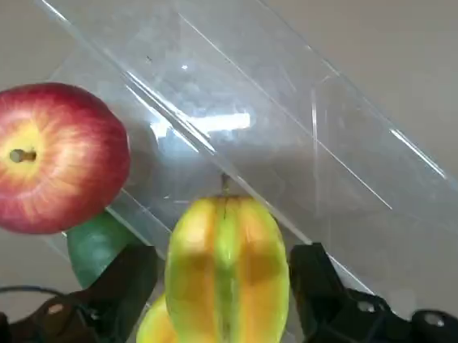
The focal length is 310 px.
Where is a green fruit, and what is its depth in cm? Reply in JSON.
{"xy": [97, 247], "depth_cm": 22.2}
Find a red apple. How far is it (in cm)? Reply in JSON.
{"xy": [53, 156], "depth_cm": 14.4}
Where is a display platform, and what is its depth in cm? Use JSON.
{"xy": [308, 141], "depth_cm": 30.8}
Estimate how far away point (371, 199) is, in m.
0.313
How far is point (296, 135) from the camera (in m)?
0.307
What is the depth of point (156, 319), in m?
0.231
